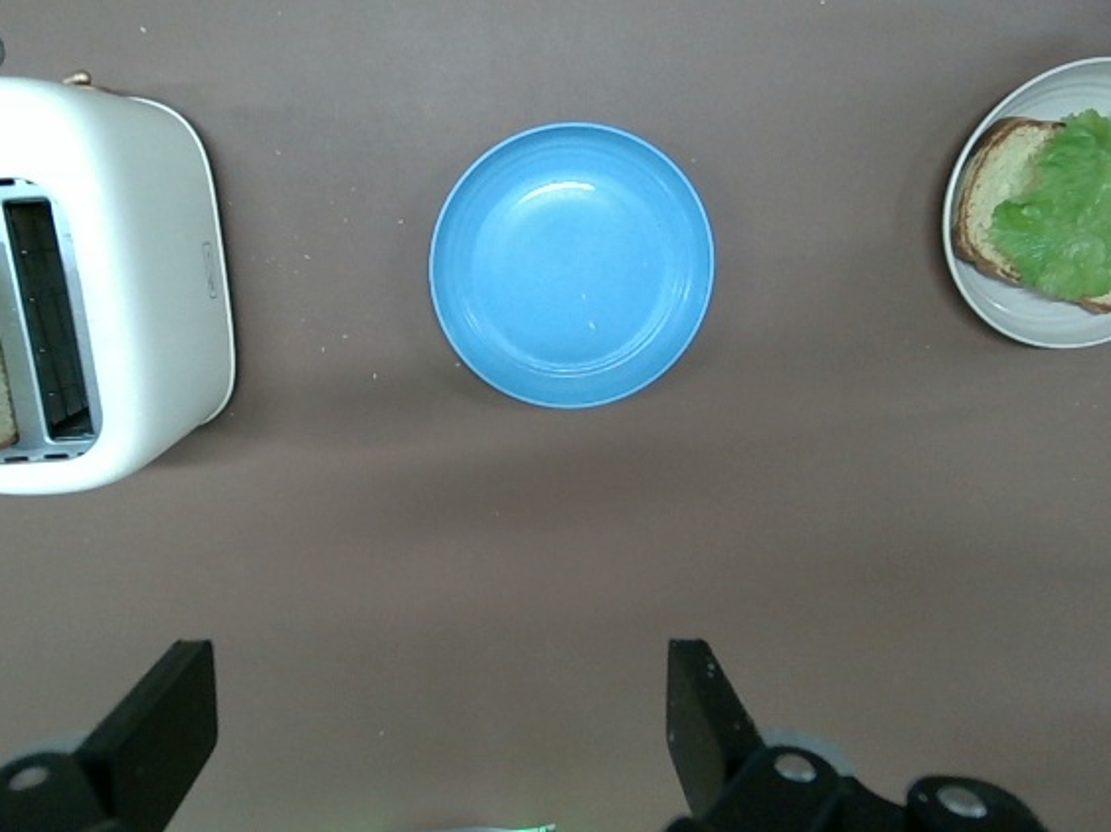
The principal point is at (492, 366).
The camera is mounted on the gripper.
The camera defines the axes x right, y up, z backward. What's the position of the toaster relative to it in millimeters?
-209, 92, -385
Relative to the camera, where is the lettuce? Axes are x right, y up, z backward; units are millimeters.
384, 93, -519
